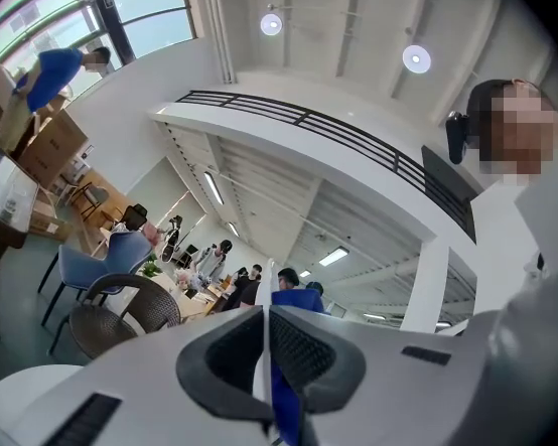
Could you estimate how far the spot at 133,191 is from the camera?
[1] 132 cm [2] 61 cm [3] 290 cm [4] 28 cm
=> 3
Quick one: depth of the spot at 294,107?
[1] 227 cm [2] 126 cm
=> 1
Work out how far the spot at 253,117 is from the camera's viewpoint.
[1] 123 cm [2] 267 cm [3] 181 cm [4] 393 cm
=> 3
